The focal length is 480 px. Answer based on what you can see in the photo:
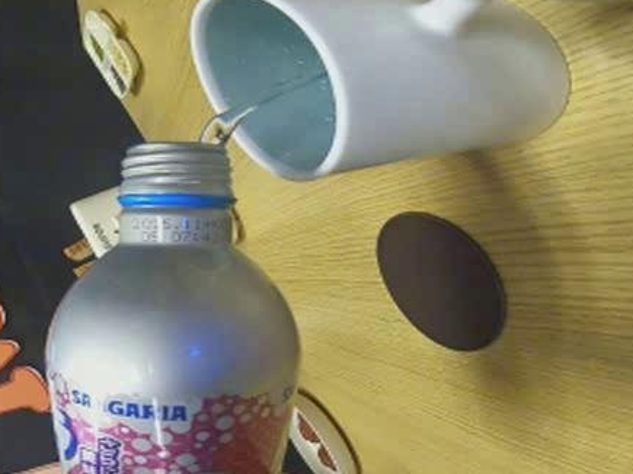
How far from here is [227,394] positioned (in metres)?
0.09

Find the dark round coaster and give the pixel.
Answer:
[440, 281]

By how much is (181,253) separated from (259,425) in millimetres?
47

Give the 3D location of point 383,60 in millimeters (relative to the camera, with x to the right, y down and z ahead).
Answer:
(17, -44, 97)

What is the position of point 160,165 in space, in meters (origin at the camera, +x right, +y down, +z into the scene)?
(-0.033, -0.019, 0.099)

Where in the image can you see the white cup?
(389, 73)

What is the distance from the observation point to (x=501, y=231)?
164mm

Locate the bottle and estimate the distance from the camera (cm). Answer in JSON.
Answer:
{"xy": [172, 400], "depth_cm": 8.4}

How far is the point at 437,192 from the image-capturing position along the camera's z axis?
7.33 inches

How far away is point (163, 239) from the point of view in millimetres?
100

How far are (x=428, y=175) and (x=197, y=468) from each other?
0.481ft

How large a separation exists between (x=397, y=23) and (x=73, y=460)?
0.456 ft

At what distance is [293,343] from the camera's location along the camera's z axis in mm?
106

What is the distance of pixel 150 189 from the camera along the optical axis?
0.322 ft

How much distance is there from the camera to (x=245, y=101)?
5.27 inches

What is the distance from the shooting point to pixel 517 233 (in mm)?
157
